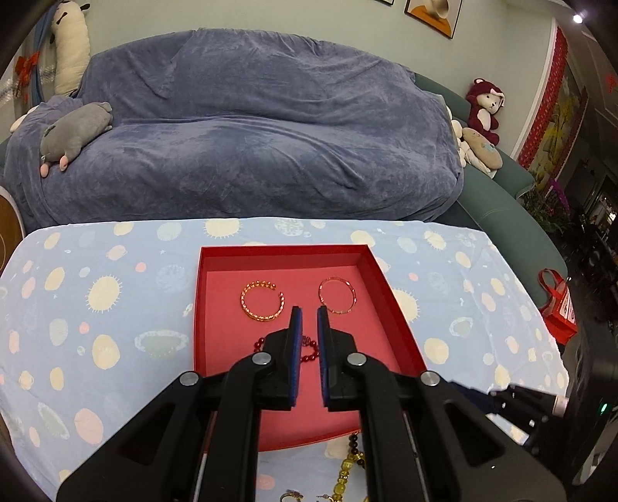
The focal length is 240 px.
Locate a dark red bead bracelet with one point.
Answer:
[307, 350]

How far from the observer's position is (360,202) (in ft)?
3.038

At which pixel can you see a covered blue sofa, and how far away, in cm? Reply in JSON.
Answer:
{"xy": [247, 128], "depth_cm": 83.9}

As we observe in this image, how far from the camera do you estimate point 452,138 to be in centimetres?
112.4

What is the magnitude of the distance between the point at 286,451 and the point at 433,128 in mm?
1471

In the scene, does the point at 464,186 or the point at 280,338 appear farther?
the point at 464,186

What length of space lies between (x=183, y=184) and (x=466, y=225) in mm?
1252

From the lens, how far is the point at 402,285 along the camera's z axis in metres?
0.375

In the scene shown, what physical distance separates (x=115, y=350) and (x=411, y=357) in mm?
365

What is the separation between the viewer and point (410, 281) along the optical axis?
38.5cm

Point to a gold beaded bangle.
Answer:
(263, 303)

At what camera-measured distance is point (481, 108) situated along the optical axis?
1.407m

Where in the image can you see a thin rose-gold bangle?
[337, 296]

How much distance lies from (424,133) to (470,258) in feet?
3.068

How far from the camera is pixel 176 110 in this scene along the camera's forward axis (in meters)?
0.860

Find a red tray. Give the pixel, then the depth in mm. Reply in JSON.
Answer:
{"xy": [390, 297], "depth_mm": 297}

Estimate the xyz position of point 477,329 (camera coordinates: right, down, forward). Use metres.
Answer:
(0.303, 0.142, 0.331)

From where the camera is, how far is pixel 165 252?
0.324m

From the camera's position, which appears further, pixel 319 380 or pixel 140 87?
pixel 140 87

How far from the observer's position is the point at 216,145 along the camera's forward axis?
72.1 centimetres

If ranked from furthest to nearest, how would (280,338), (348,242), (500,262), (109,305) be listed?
1. (500,262)
2. (348,242)
3. (109,305)
4. (280,338)

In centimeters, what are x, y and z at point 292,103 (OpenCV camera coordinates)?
(-7.9, -69.7, 97.1)
